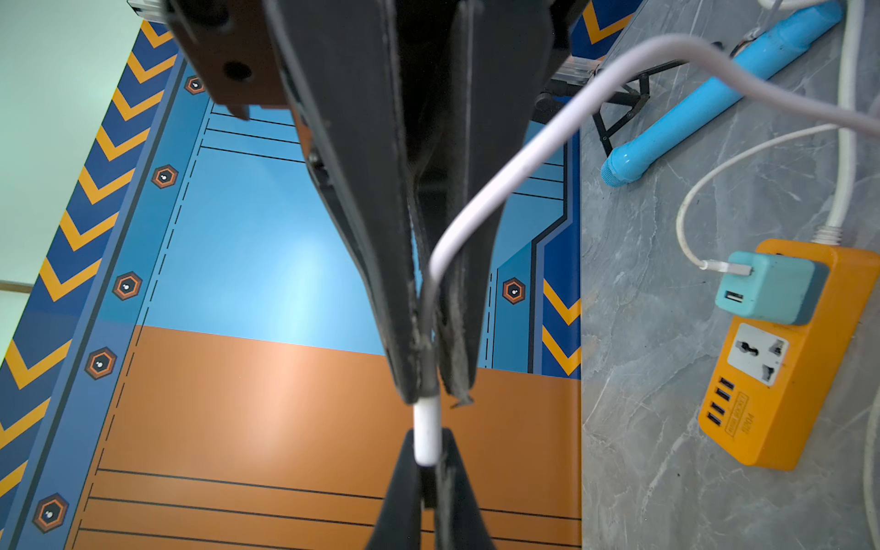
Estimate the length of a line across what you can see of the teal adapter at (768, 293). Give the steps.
Actual span ≈ 4.1 cm
Opposite edges: (765, 320), (775, 254)
Apparent span = √((775 - 765)² + (320 - 254)²) = 67 px
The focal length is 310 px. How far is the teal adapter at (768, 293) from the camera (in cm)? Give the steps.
Depth = focal length × actual span / apparent span = 310 × 4.1 / 67 = 19.0 cm
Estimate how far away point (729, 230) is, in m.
0.295
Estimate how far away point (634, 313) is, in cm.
40.8
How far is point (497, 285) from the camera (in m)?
0.577
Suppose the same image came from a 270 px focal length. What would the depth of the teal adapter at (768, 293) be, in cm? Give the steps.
Depth = focal length × actual span / apparent span = 270 × 4.1 / 67 = 16.5 cm
